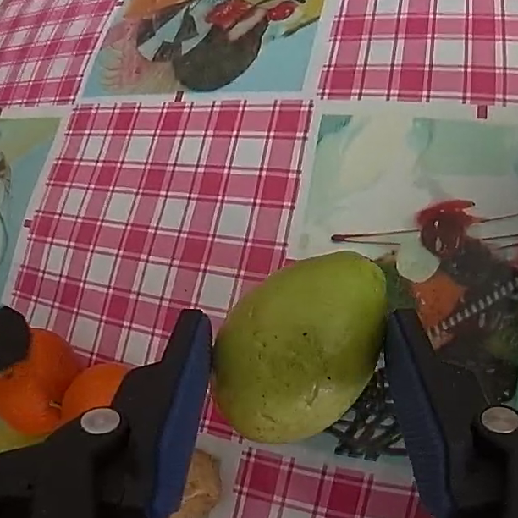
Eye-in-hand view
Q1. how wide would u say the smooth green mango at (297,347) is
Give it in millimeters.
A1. Roughly 49 mm.

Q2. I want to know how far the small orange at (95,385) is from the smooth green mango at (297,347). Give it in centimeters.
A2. They're about 7.3 cm apart.

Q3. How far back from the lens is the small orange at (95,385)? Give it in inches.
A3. 5.5 in or so.

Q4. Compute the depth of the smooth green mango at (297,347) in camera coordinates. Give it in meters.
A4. It's 0.108 m away.

